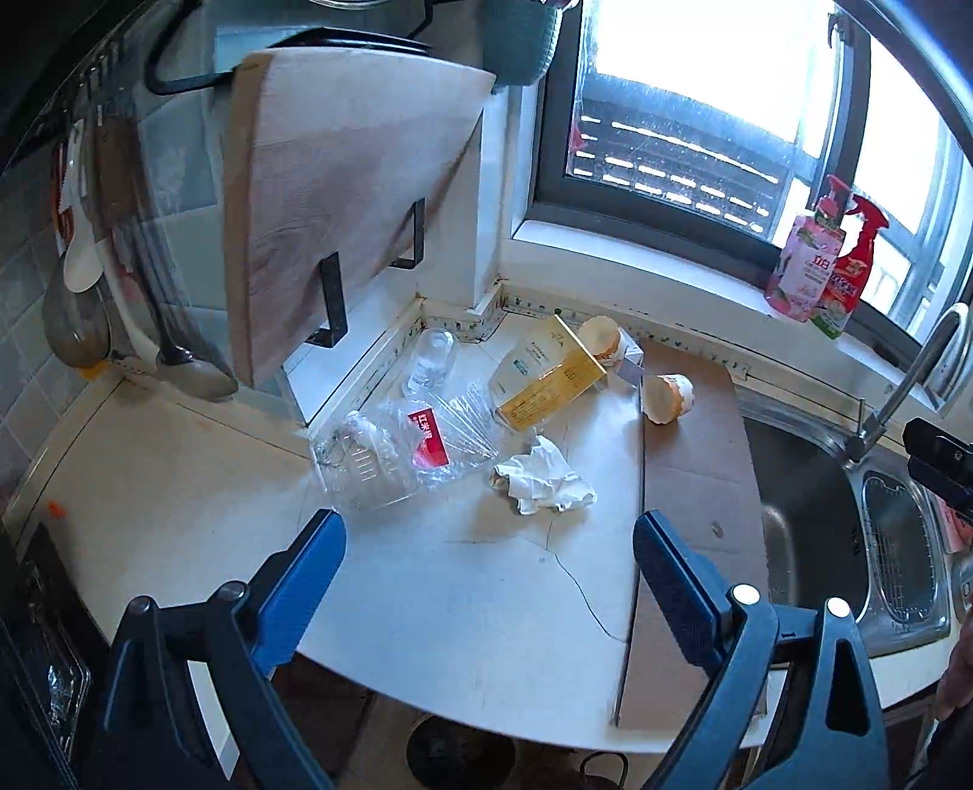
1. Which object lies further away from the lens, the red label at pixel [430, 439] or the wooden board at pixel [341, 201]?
The red label
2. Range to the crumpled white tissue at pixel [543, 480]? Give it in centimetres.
34.3 cm
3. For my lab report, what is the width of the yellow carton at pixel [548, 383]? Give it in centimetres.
11.8 cm
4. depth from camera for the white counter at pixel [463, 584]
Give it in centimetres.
29.7 cm
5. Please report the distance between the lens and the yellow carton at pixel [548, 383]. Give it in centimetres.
38.5 cm
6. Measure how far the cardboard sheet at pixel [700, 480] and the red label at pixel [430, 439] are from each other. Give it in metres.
0.299 m
